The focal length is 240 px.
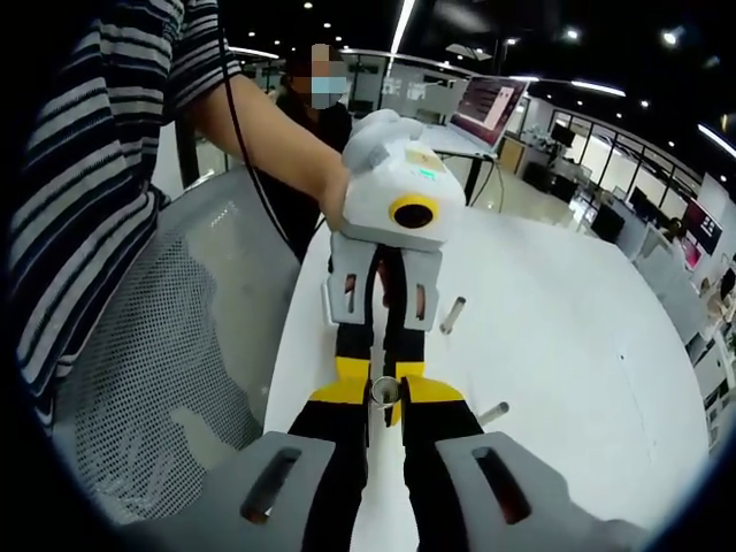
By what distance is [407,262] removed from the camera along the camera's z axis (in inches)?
6.76

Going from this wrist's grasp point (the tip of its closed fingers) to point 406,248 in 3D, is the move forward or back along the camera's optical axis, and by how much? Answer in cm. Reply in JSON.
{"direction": "forward", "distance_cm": 4.7}

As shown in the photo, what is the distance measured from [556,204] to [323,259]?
15.582 feet

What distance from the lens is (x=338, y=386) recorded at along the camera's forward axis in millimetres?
98

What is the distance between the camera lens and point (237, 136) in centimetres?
18.9

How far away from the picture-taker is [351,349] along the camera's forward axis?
14.6 cm

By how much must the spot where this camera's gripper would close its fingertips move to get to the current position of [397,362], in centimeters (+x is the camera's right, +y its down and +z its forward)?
(0.9, -0.3, 2.5)

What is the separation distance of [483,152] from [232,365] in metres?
0.683

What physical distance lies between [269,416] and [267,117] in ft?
0.977

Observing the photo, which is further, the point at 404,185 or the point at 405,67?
the point at 405,67

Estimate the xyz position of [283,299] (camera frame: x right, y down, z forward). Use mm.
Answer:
(-128, 37, 315)

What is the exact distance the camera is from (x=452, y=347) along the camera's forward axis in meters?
0.282

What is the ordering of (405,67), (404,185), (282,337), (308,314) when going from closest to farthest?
(404,185)
(282,337)
(308,314)
(405,67)

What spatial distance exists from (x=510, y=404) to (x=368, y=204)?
10.48 inches

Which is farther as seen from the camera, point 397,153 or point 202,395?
point 202,395

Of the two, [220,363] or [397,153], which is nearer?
[397,153]

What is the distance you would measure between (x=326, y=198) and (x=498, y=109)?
2.039 feet

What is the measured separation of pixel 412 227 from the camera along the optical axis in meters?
0.143

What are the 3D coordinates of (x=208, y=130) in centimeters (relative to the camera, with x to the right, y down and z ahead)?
(-19.0, -16.0, 19.0)

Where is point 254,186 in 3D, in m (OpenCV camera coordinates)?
(-0.155, -0.108, 0.267)

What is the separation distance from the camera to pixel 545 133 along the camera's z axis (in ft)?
11.590

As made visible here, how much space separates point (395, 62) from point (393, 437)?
5.749 meters

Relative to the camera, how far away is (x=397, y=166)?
0.119 metres

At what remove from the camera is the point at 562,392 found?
231mm

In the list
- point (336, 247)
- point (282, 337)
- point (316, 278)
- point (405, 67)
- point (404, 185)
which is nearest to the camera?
point (404, 185)

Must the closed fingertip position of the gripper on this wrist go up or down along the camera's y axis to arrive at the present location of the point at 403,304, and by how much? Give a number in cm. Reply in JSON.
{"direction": "up", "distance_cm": 4.0}

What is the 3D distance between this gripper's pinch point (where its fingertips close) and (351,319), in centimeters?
4.6
